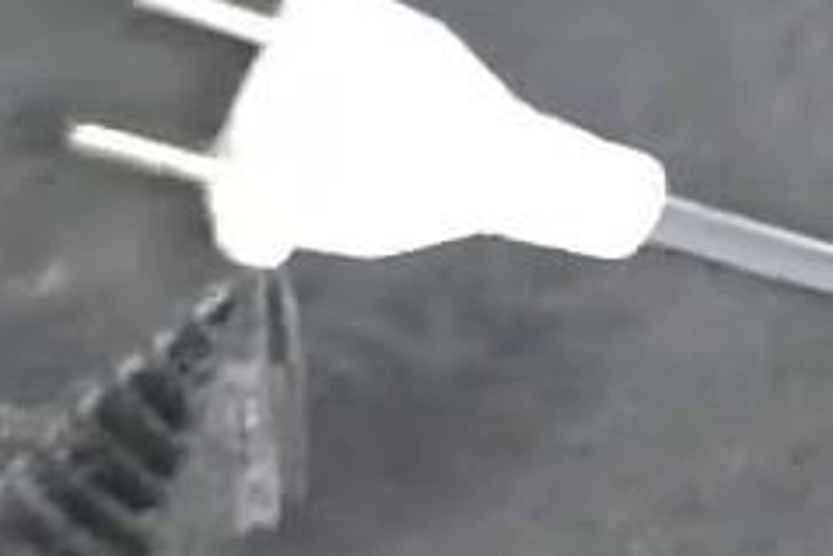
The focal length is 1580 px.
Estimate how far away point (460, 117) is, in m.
0.13
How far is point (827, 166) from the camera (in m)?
0.15
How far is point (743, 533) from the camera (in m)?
0.17
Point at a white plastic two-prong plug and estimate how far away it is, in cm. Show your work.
Position in the image: (376, 145)
Opposite edges: (293, 255), (446, 29)
Apparent size = √((446 - 293)² + (255 - 29)²) = 273 px
Actual size ≈ 2.3 cm
Depth = focal length · actual size / apparent size = 1580 · 2.3 / 273 = 13.3 cm
